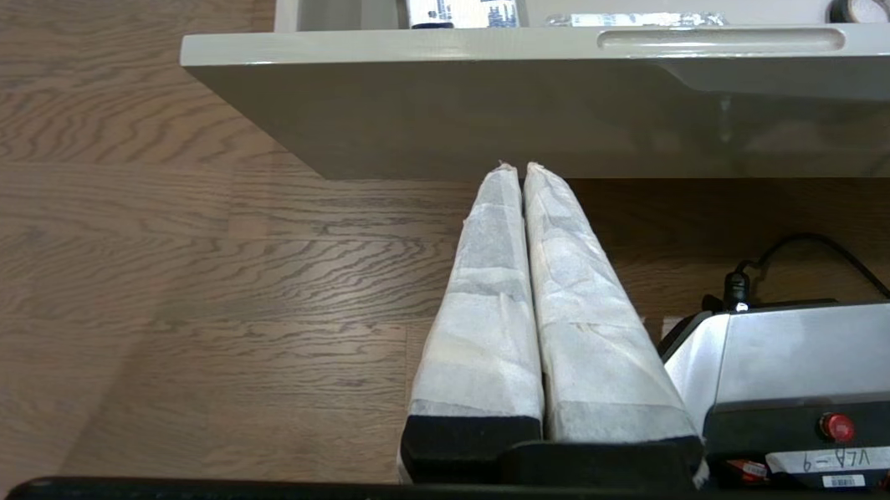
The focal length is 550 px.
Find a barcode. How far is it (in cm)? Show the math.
Pixel: (836, 482)
Edges: (823, 482), (864, 480)
Apparent size = √((864 - 823)² + (482 - 480)²) = 41 px
Real size ≈ 4.0 cm
Depth = focal length × real size / apparent size = 550 × 4.0 / 41 = 53.7 cm
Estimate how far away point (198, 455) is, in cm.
81.2
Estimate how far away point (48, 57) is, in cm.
97.1
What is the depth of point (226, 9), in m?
0.976
